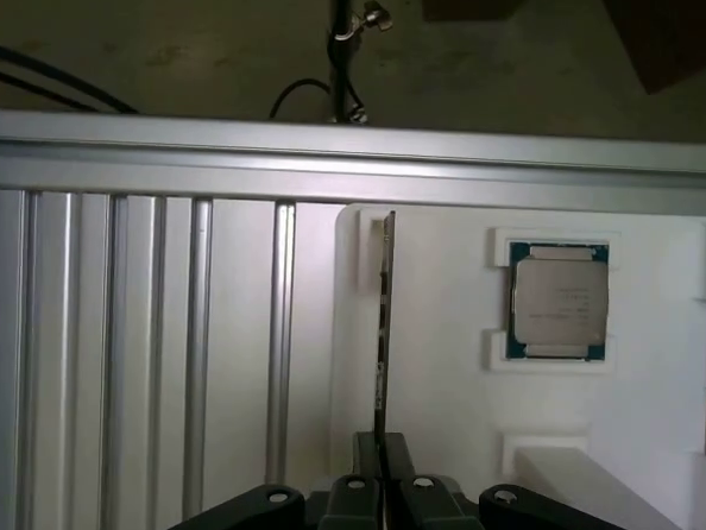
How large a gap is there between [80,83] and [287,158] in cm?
23.8

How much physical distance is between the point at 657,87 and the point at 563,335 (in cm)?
117.3

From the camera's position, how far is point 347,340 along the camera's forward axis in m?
0.220

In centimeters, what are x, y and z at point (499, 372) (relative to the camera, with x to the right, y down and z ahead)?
(6.9, 5.0, 21.9)

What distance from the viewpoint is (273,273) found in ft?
0.739

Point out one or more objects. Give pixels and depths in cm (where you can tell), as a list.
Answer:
- thin dark green ram stick [384,326]
- white holder [440,396]: 21.8 cm

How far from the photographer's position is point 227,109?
106.9 centimetres

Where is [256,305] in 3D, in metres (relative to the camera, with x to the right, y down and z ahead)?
(-0.047, 0.020, 0.224)

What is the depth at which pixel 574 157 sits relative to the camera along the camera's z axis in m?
0.230

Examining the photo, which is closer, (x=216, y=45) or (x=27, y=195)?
(x=27, y=195)

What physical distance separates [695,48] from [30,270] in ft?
4.036

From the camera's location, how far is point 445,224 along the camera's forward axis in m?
0.220

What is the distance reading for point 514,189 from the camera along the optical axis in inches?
8.95

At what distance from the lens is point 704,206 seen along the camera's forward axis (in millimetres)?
232

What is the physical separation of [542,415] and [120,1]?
1263 millimetres

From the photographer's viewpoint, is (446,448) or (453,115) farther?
(453,115)

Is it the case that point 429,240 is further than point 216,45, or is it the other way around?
point 216,45

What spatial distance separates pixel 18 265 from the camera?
0.218 meters
